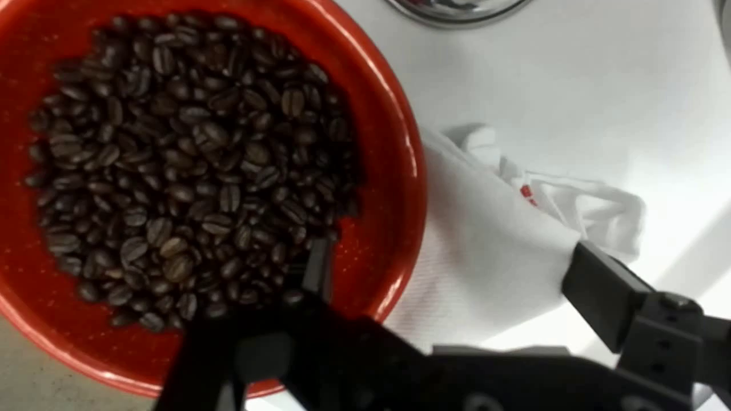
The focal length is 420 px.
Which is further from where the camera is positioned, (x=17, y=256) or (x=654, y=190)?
(x=654, y=190)

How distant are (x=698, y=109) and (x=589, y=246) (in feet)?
0.324

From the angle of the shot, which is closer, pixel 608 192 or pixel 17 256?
pixel 17 256

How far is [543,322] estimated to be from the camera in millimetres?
211

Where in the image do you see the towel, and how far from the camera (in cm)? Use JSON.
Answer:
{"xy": [491, 239], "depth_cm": 15.1}

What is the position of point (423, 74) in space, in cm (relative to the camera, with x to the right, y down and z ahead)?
(2.5, -5.9, 18.5)

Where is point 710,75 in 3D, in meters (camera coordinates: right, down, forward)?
(0.151, -0.058, 0.185)

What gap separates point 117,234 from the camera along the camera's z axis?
17.2 centimetres

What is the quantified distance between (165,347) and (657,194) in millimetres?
234

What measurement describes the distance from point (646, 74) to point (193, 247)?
21.1cm

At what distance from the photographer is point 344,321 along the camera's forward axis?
0.100 meters

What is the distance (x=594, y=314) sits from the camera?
139 mm

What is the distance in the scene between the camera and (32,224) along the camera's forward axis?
0.528 ft

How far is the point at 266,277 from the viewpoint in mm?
189

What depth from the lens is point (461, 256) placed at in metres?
0.161

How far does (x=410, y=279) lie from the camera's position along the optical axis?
0.172 m

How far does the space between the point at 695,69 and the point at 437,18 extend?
0.116 meters

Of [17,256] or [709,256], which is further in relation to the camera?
[709,256]
